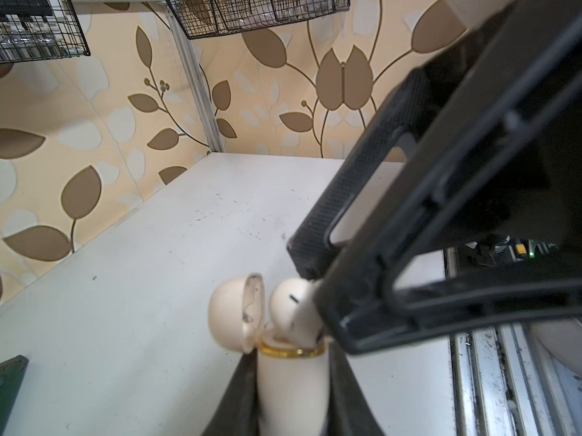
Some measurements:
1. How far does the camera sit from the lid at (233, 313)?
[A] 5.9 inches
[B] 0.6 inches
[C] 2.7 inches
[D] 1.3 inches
C
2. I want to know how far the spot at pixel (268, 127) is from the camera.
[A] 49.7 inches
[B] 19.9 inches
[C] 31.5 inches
C
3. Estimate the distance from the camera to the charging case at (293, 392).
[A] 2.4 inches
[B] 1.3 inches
A
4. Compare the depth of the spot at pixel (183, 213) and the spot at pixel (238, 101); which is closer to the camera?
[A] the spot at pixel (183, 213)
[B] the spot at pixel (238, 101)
A
